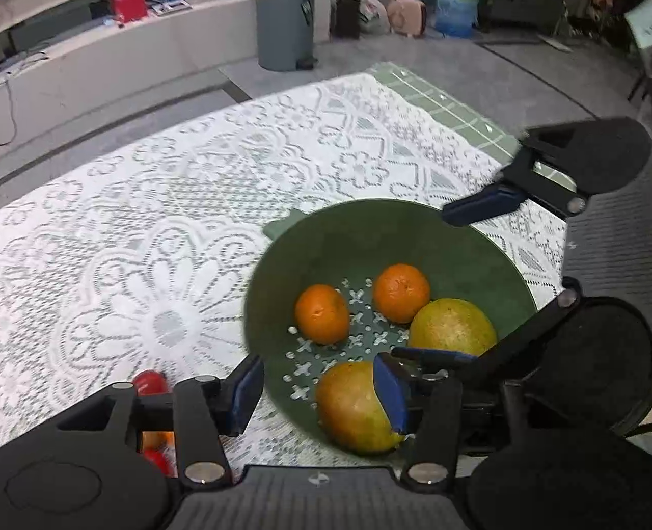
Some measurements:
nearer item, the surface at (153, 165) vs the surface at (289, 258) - the surface at (289, 258)
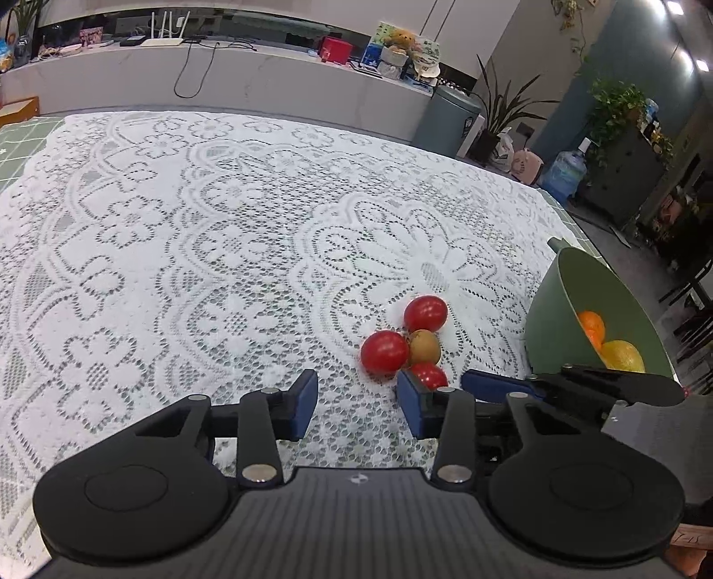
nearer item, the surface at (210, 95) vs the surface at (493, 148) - the surface at (210, 95)
